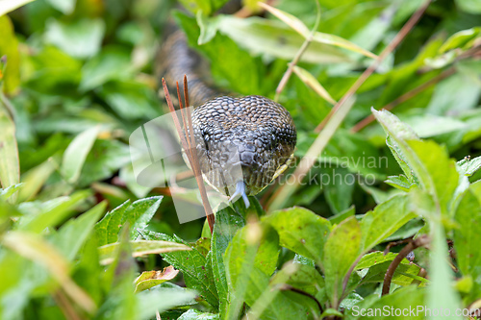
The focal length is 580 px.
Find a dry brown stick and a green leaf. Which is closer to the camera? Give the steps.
Dry brown stick: at (189, 153), depth ≈ 24.9 cm
Green leaf: at (275, 39), depth ≈ 35.4 cm
Depths: 24.9 < 35.4
Closer: dry brown stick
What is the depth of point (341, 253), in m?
0.207
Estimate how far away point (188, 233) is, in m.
0.318
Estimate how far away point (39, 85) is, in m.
0.394
